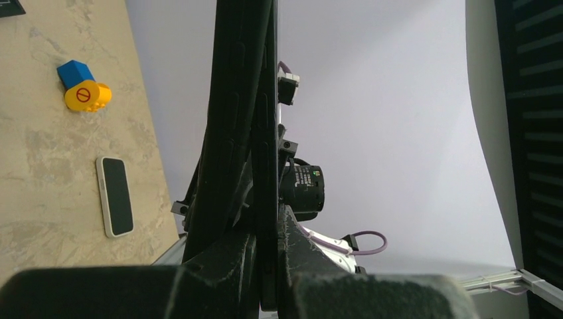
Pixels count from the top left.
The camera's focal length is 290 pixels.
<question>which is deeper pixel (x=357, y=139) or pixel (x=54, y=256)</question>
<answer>I think pixel (x=357, y=139).</answer>
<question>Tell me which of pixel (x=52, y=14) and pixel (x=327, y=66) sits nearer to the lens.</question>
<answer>Pixel (x=52, y=14) is closer to the camera.</answer>
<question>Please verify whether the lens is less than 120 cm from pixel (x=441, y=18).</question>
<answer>yes</answer>
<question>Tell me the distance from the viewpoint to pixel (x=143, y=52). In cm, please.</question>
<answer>That's 78 cm.</answer>
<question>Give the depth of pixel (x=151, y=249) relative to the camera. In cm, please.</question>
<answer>I'd estimate 64 cm.</answer>
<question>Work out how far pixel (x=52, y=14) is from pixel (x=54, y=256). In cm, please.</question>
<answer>I get 40 cm.</answer>
